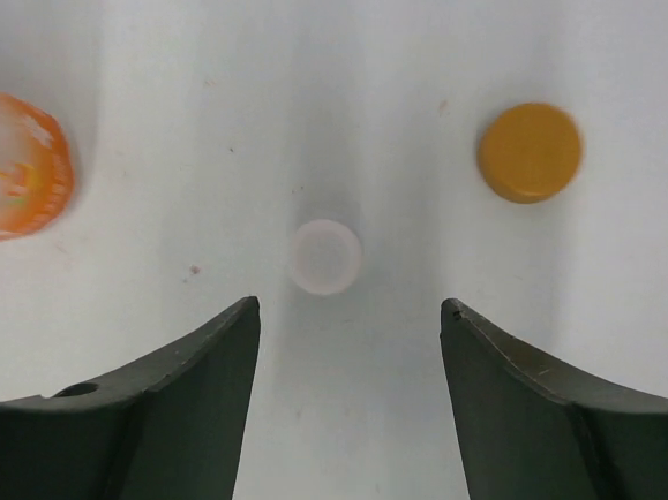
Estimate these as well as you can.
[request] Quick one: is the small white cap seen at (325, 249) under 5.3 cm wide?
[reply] Yes
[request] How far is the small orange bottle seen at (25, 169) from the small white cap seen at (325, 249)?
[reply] 125 mm
